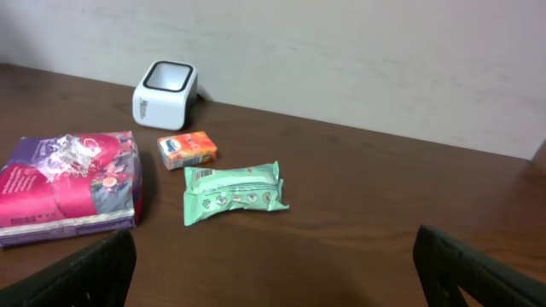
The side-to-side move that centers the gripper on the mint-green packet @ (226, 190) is 5.2cm to the left.
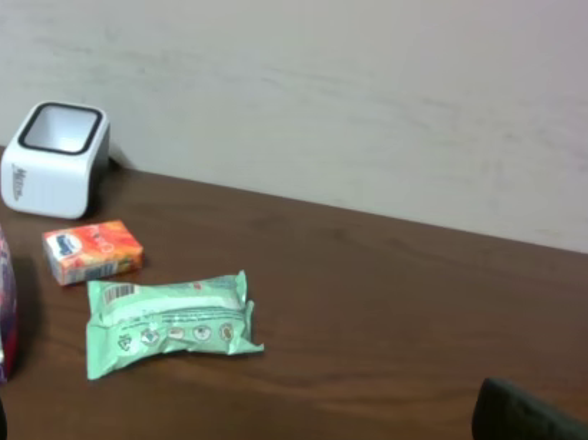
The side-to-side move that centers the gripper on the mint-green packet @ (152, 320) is 5.6cm to the left.
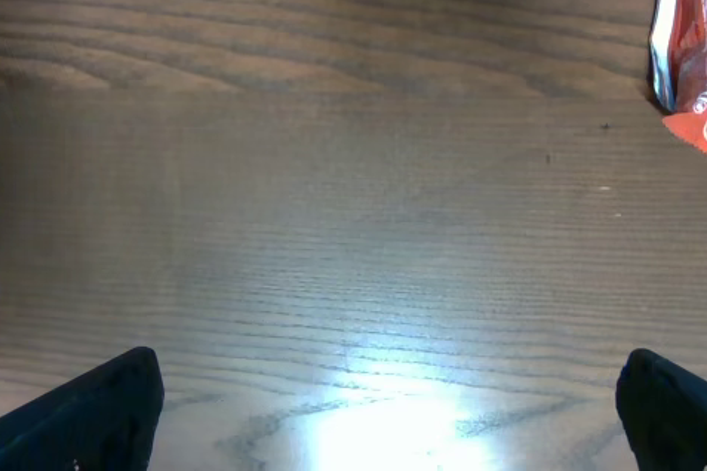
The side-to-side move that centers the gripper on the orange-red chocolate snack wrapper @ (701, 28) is 17.8cm to the right.
